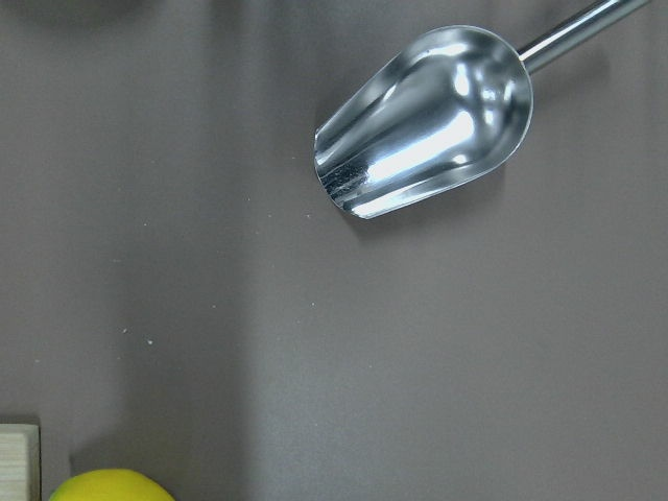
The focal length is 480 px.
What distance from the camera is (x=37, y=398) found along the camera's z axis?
13.45 inches

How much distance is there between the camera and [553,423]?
0.358 metres

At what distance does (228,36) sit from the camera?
0.344 m

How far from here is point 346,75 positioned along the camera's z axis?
0.348m

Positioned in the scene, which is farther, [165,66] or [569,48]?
[165,66]

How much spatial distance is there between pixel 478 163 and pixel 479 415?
184 mm

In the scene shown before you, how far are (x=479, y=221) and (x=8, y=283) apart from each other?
33.9 cm

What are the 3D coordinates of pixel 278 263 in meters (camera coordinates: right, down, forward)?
(-0.041, 0.011, 0.347)

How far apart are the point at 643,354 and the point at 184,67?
39.7 cm

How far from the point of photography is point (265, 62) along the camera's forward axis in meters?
0.345

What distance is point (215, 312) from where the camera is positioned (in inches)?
13.63

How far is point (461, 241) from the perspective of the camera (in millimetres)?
353

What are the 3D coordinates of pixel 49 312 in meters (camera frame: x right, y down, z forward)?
(-0.202, 0.045, 0.341)

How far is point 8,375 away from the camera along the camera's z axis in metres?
0.341

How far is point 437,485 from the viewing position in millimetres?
355

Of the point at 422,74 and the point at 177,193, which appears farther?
the point at 177,193

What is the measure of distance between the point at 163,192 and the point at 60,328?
12.1 centimetres

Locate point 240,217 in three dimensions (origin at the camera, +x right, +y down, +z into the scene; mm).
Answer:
(-68, -22, 346)

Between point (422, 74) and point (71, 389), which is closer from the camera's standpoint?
point (422, 74)

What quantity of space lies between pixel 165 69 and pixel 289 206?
131 millimetres

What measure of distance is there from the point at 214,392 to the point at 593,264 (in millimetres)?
293
